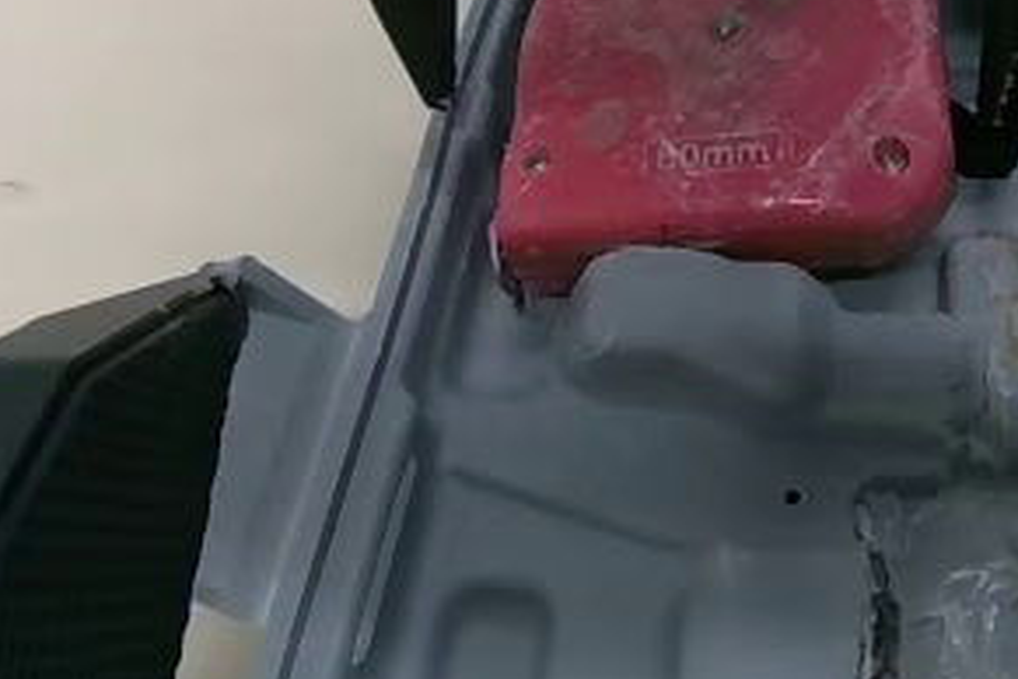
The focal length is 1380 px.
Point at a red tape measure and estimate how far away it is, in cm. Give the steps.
Location: (718, 71)
Edges: (514, 97), (947, 63)
Span in pixels = √((947 − 514)² + (97 − 63)²) = 434 px
True span ≈ 5.8 cm
Depth = focal length × true span / span in pixels = 1380 × 5.8 / 434 = 18.4 cm
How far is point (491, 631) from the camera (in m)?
0.151
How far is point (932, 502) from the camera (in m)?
0.156
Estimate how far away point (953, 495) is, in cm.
15.7
